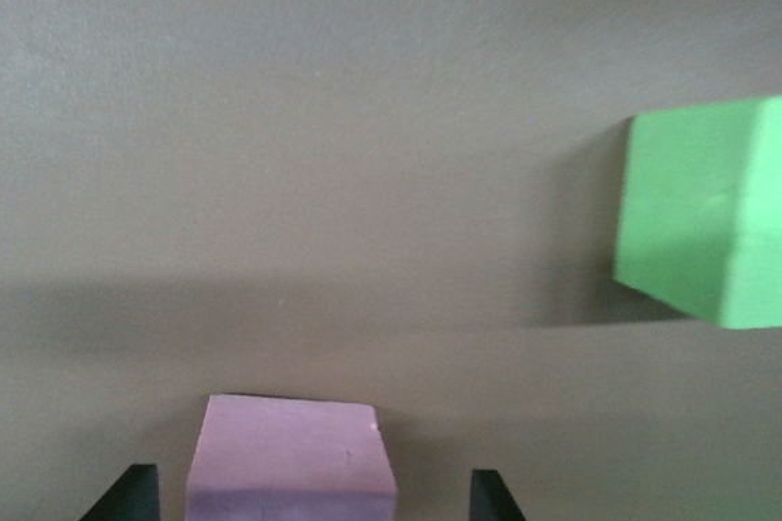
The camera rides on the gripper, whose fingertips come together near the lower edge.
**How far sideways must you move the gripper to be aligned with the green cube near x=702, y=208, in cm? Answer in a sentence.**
Seen from the wrist camera, the green cube near x=702, y=208 is offset from the fingertips by 11 centimetres to the right.

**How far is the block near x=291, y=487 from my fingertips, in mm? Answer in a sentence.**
The distance separating the block near x=291, y=487 from the fingertips is 15 millimetres.

